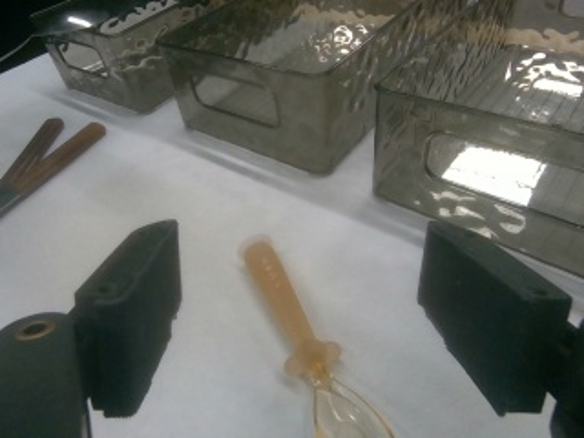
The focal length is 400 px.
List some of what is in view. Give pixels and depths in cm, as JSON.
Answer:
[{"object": "orange plastic spoon", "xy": [280, 292], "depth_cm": 20.6}]

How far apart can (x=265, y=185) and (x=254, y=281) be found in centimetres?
8.5

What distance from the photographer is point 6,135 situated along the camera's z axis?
1.217 feet

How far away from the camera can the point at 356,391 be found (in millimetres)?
179

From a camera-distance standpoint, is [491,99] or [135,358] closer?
[135,358]

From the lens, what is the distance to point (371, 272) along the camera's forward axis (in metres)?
0.224

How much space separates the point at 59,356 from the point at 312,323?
159 millimetres

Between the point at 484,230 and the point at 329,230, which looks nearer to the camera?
the point at 484,230

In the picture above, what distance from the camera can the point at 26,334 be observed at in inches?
2.37

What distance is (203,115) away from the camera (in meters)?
0.320

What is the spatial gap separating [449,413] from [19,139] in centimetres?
41.5

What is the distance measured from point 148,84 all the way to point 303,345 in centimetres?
29.0

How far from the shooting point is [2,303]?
0.745 ft

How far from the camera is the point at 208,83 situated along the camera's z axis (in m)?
0.292

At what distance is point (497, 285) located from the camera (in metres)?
0.076

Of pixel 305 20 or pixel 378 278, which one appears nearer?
pixel 378 278

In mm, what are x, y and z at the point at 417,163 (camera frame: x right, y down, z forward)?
(69, -31, 226)

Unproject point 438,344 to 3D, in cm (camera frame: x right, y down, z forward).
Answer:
(6.9, 5.9, 19.2)
